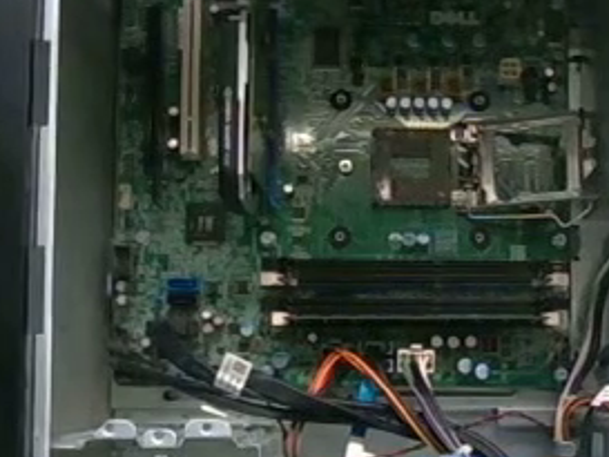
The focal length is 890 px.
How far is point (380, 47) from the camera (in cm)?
47.9
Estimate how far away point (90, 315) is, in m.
0.429
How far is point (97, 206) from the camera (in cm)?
44.2
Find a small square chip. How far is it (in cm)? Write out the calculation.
Position in the image: (413, 166)
Edge pixels: (371, 168), (453, 168)
Size in pixels = 453 - 371 = 82 px
Physical size: about 4.4 cm
Distance = focal length * physical size / size in pixels = 890 * 4.4 / 82 = 47.8 cm
